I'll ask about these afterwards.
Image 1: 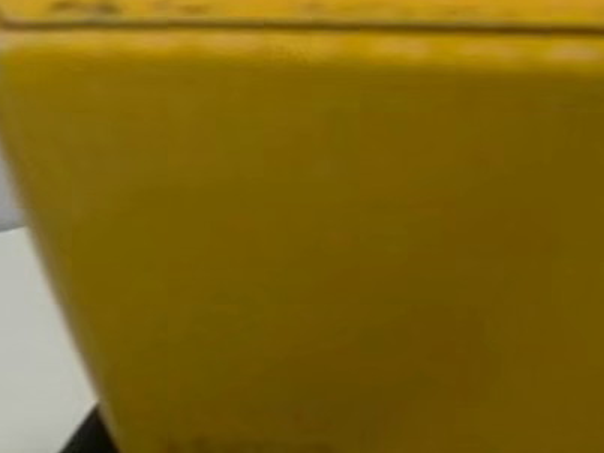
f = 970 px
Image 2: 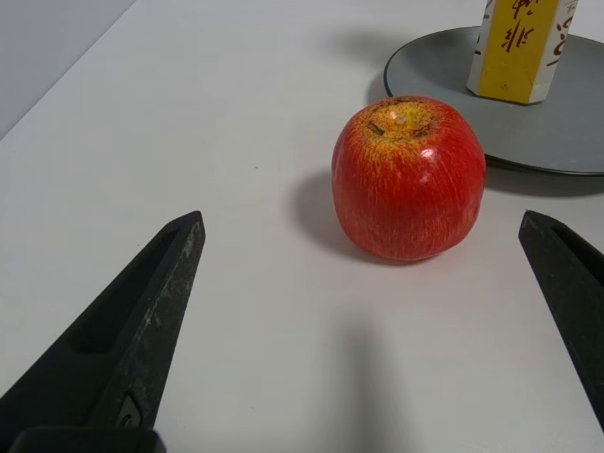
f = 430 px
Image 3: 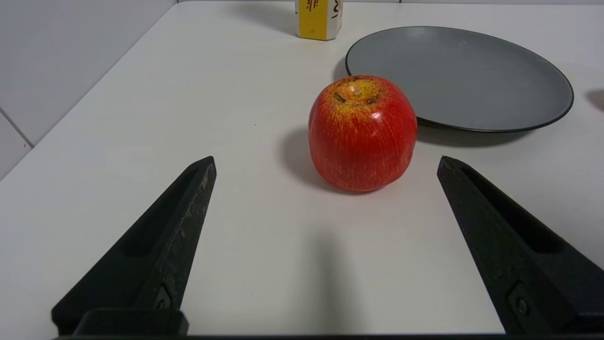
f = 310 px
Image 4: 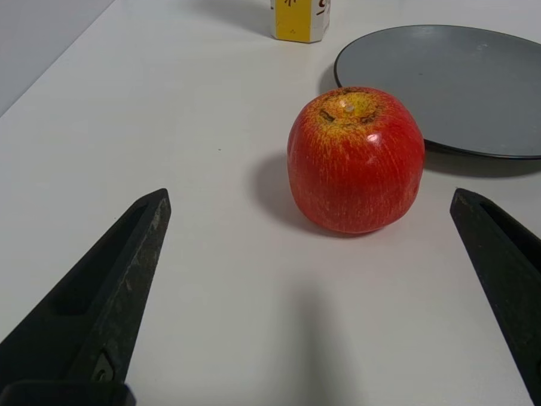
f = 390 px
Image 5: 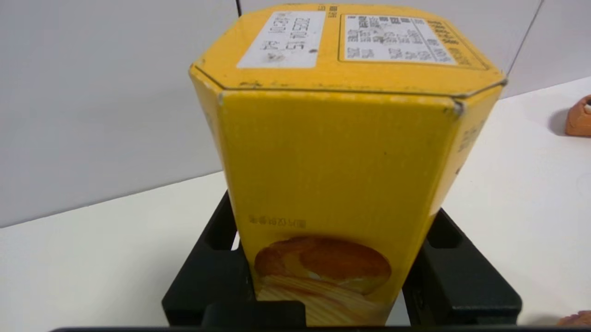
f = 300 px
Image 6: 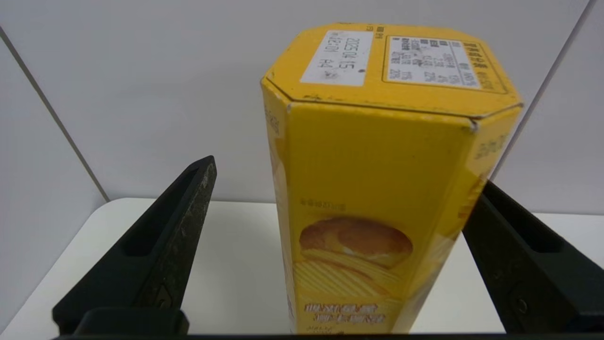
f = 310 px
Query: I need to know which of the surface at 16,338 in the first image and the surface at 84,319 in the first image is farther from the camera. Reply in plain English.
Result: Looks like the surface at 16,338 in the first image.
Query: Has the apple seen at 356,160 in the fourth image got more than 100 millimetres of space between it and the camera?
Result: yes
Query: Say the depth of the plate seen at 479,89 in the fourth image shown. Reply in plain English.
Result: 335 millimetres.
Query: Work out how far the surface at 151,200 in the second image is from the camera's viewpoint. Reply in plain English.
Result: Depth: 272 millimetres.
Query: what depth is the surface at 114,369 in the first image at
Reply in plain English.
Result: Estimated at 64 millimetres.
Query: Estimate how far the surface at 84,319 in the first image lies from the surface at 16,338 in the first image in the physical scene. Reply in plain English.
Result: It comes to 317 millimetres.
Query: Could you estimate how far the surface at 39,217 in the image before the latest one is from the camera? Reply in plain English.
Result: 391 millimetres or so.
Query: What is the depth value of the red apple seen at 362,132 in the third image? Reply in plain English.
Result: It's roughly 187 millimetres from the lens.
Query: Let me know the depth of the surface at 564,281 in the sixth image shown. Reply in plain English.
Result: I'd estimate 66 millimetres.
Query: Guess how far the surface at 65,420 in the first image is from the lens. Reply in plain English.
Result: Around 331 millimetres.
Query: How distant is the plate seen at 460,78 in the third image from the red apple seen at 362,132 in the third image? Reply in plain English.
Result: About 217 millimetres.
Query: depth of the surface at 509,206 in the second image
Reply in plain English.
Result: Depth: 252 millimetres.
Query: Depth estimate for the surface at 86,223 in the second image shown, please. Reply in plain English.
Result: Roughly 260 millimetres.
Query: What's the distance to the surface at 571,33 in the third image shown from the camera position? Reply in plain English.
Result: Its depth is about 441 millimetres.
